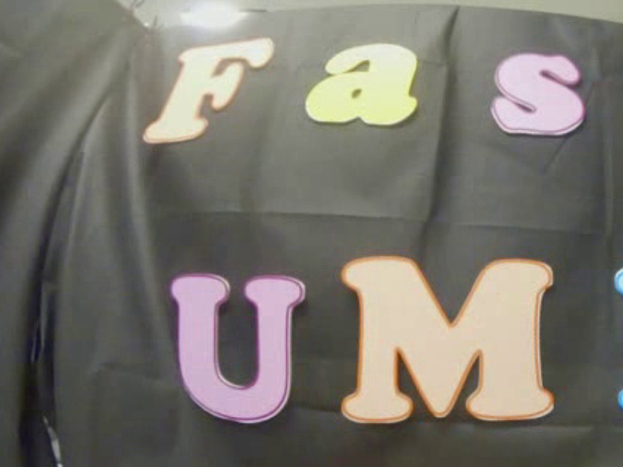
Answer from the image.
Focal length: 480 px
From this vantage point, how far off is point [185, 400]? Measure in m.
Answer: I'd estimate 0.826 m.
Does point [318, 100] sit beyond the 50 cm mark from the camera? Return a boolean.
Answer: true
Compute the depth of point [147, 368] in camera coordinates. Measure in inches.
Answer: It's roughly 33.9 in from the lens.
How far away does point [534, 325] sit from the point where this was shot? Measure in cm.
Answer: Point [534, 325] sits about 73.0 cm away.
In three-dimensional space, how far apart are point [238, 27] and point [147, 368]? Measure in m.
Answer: Somewhere around 0.951 m.
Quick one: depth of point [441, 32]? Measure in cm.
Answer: The camera is 105.0 cm from point [441, 32].
